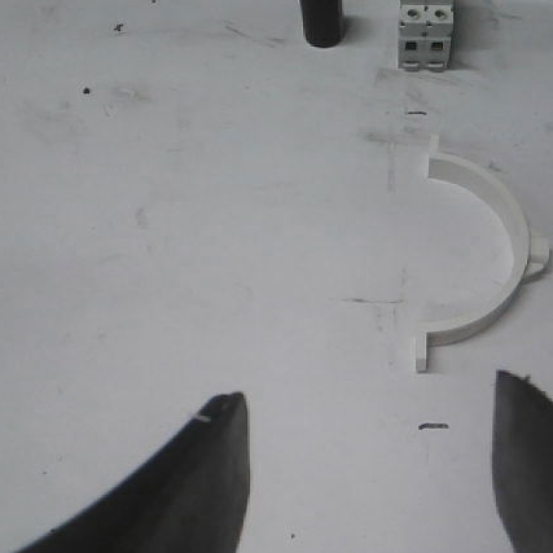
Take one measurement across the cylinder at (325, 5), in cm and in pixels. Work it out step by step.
Physical size ≈ 2.8 cm
Edge pixels: (300, 7), (340, 5)
Apparent size = √((340 - 300)² + (7 - 5)²) = 40 px
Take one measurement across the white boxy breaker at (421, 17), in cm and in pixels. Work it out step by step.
Physical size ≈ 3.4 cm
Edge pixels: (400, 17), (452, 19)
Apparent size = √((452 - 400)² + (19 - 17)²) = 52 px
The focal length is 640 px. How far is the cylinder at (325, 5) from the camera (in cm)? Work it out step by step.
Distance from the camera = focal length · physical size / apparent size = 640 · 2.8 / 40 = 44.8 cm
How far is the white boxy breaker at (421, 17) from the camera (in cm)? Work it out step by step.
Distance from the camera = focal length · physical size / apparent size = 640 · 3.4 / 52 = 41.8 cm
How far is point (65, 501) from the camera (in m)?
0.322
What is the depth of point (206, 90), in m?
0.455
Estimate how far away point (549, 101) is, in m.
0.438
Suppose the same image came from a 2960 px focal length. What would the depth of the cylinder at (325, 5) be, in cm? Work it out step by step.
Distance from the camera = focal length · physical size / apparent size = 2960 · 2.8 / 40 = 207.2 cm
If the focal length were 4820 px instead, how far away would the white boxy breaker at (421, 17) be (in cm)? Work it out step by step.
Distance from the camera = focal length · physical size / apparent size = 4820 · 3.4 / 52 = 315.2 cm
